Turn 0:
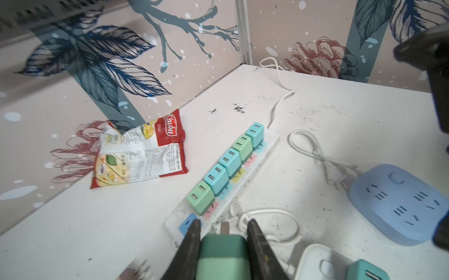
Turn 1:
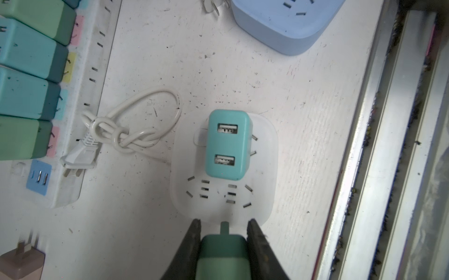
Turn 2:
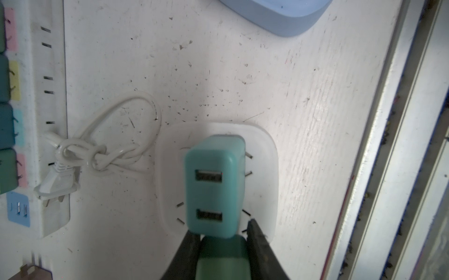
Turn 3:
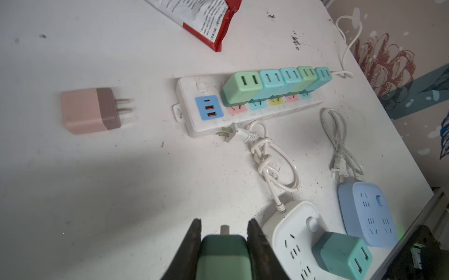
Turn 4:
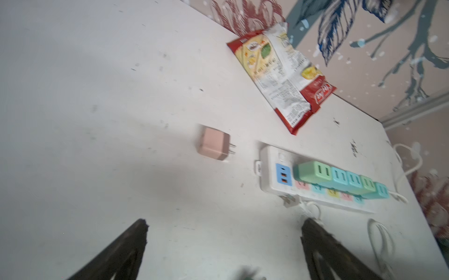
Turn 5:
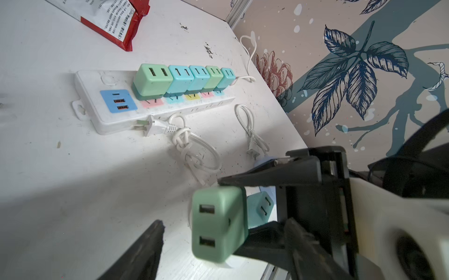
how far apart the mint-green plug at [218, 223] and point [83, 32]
0.347 metres
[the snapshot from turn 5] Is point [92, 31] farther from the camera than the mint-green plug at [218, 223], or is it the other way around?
Point [92, 31]
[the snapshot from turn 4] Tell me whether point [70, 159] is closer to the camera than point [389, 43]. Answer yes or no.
Yes
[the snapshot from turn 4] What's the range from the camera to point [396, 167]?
0.570 metres
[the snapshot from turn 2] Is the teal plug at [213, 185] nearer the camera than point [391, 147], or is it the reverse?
The teal plug at [213, 185]
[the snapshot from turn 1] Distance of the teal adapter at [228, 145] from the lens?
0.095 metres
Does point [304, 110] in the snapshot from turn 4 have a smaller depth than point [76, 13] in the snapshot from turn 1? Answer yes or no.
No
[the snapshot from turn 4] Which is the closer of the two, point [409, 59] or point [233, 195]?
Point [233, 195]
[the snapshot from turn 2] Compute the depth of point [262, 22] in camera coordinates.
0.119 metres
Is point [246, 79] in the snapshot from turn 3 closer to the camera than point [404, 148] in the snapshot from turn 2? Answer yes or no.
No
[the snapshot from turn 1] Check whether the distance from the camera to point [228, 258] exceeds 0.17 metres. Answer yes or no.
No
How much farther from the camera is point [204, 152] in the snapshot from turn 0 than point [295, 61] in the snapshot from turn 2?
0.311 metres
